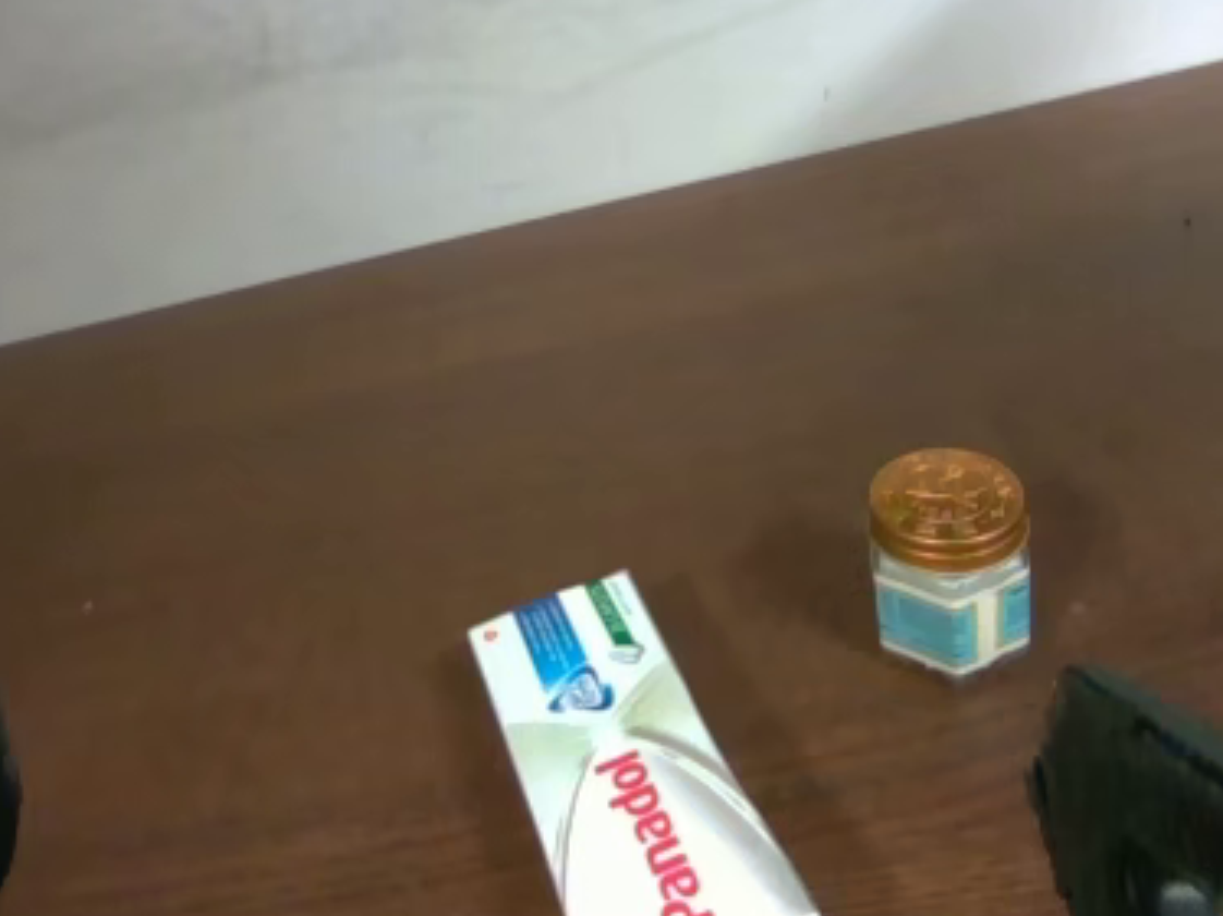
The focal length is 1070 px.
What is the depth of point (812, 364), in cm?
43.9
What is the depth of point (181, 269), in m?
0.65
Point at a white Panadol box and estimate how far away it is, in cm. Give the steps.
Location: (668, 862)
Endpoints: (541, 835), (713, 749)
Span in pixels = √((713 − 541)² + (835 − 749)²) = 192 px
Real span ≈ 4.6 cm
Distance from the camera = focal length × real span / span in pixels = 1070 × 4.6 / 192 = 25.6 cm
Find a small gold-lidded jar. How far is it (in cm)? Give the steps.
Location: (943, 495)
Endpoints: (949, 449), (949, 672)
Span in pixels = 672 − 449 = 223 px
Real span ≈ 6.0 cm
Distance from the camera = focal length × real span / span in pixels = 1070 × 6.0 / 223 = 28.8 cm
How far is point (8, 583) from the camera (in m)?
0.45
